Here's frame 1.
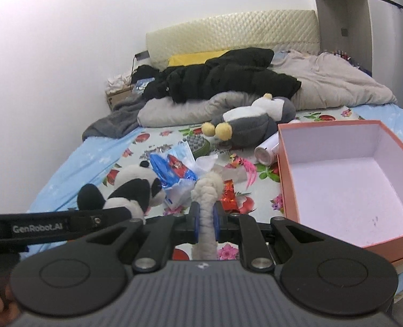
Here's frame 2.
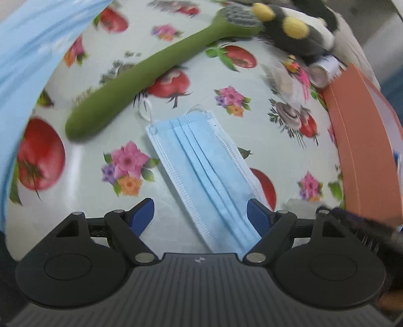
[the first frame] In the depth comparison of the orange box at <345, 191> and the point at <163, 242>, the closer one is the point at <163, 242>.
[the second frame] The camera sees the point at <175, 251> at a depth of 16.8 centimeters.
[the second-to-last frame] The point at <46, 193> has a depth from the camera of 63.2 centimeters.
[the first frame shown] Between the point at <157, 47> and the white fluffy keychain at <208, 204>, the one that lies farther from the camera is the point at <157, 47>.
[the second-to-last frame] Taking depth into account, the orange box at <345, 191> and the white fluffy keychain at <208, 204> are 39.9 centimeters apart.
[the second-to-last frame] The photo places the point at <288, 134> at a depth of 44.5 centimeters.
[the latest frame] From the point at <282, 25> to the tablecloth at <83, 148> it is 46.2 centimeters.
